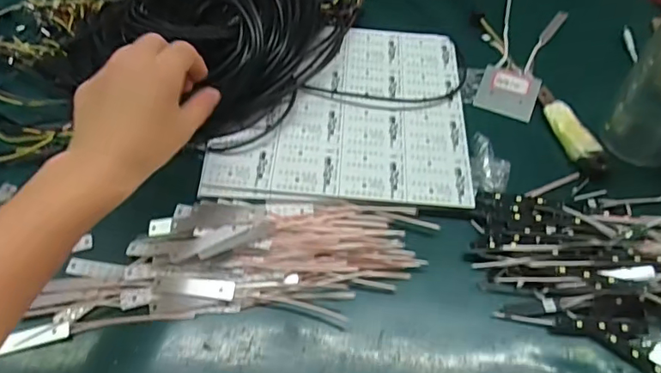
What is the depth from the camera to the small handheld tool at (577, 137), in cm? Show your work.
Edge pixels: (538, 95), (603, 173)
Real size parallel to the image plane ≈ 9.8 cm
Size in pixels = √((603 - 538)² + (173 - 95)²) = 102 px
Focal length ≈ 520 px
Depth = focal length · real size / size in pixels = 520 · 9.8 / 102 = 50.0 cm
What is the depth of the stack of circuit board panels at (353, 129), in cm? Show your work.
Edge pixels: (201, 167), (472, 179)
Real size parallel to the image plane ≈ 26.0 cm
Size in pixels = √((472 - 201)² + (179 - 167)²) = 271 px
Depth = focal length · real size / size in pixels = 520 · 26.0 / 271 = 49.9 cm
